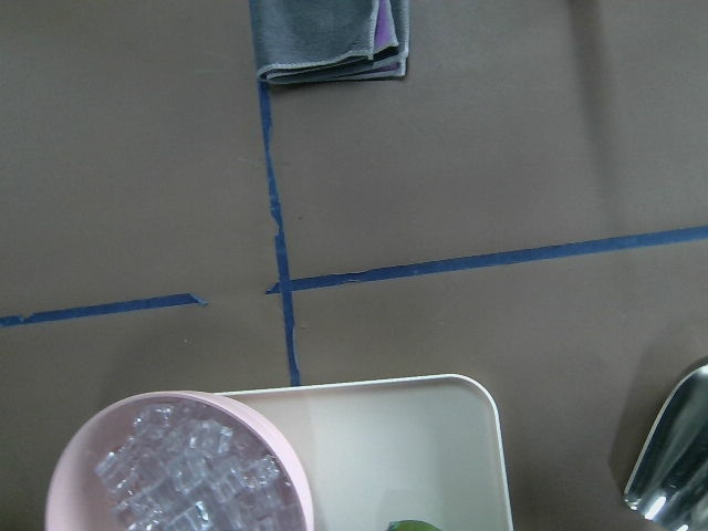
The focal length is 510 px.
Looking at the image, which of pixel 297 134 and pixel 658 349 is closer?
pixel 658 349

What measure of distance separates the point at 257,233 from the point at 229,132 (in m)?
0.10

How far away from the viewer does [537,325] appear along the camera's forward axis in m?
0.41

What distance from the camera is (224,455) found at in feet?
1.29

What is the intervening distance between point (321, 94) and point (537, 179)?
0.20 meters

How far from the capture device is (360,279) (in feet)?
1.44

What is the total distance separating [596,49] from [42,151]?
1.683 feet

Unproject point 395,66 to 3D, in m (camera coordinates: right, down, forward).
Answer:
(0.034, -0.167, 0.434)

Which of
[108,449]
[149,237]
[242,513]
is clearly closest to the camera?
[242,513]

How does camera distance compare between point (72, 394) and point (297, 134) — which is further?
point (72, 394)

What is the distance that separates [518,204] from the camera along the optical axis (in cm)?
41.5

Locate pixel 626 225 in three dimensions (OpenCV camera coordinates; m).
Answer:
(0.212, -0.030, 0.399)

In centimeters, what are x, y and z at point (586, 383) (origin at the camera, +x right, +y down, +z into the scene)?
(18.2, 9.4, 40.2)

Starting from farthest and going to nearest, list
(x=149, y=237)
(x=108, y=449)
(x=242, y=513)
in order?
1. (x=149, y=237)
2. (x=108, y=449)
3. (x=242, y=513)

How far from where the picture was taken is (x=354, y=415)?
0.43 metres

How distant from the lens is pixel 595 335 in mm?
402

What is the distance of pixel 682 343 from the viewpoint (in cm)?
39.0

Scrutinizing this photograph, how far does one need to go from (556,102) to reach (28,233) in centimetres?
50.4

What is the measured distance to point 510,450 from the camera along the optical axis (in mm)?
411

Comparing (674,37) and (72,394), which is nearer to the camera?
(674,37)

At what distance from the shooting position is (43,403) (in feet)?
1.62

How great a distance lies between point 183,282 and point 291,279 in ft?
0.34

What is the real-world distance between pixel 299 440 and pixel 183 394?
126 mm
